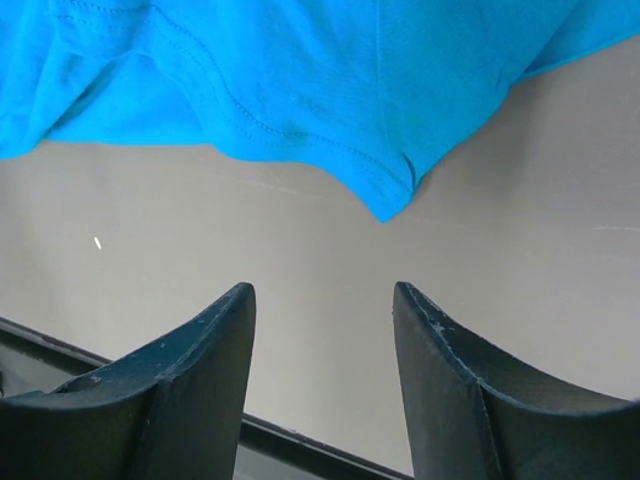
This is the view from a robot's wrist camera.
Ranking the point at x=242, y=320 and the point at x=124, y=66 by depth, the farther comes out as the point at x=124, y=66.
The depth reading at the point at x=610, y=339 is 0.185 metres.
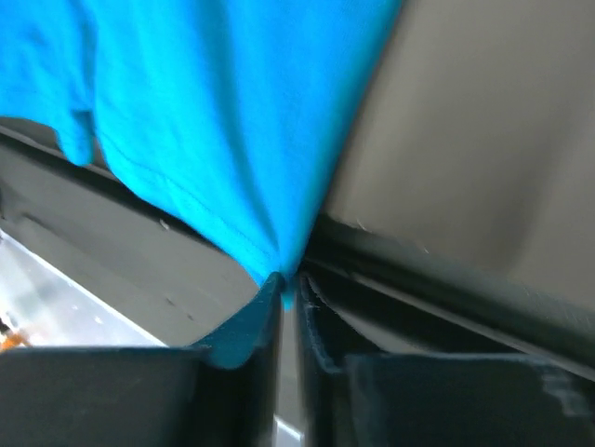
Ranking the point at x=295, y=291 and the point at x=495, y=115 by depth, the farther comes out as the point at x=295, y=291.
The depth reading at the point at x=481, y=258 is 0.104 metres.
